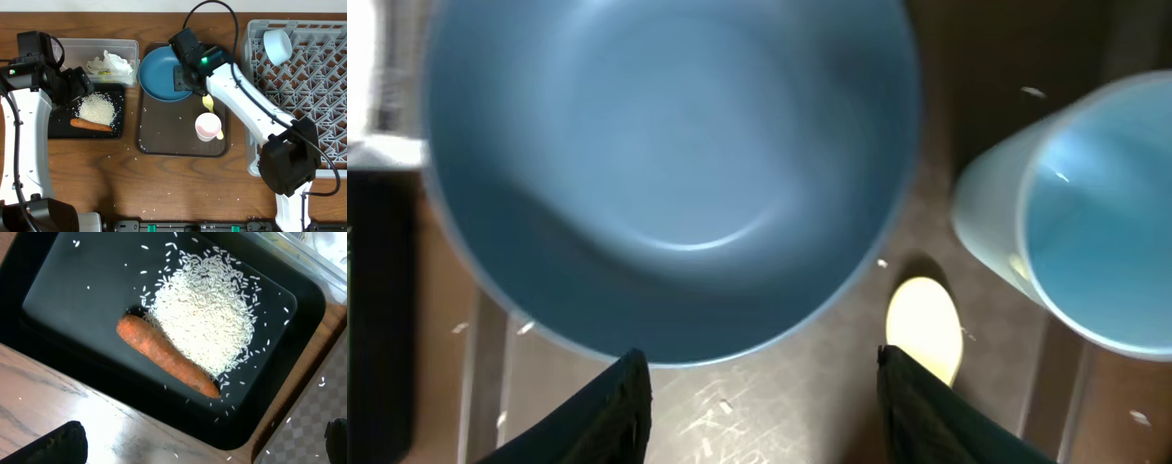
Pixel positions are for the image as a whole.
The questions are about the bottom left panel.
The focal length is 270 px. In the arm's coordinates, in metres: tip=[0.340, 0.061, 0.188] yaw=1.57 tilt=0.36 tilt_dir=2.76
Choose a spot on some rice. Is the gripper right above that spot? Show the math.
Rice: at (202, 309)
Spot straight below the gripper: (179, 348)
Error right in the image ≈ 0.025 m
Error up in the image ≈ 0.041 m
Image right, in the arm's axes = (cos(yaw), sin(yaw)) = (cos(1.57), sin(1.57)) = (0.001, 1.000)
Image up, in the arm's axes = (-sin(yaw), cos(yaw)) = (-1.000, 0.001)
Move = error right × image right + error up × image up = 0.025 × (0.001, 1.000) + 0.041 × (-1.000, 0.001) = (-0.041, 0.025) m
Goal = tip + move = (0.340, 0.061) + (-0.041, 0.025) = (0.299, 0.086) m
Length of the move = √((-0.041)² + 0.025²) = 0.048 m
Lined up (within 0.02 m)? 0.048 ≥ 0.02, so no
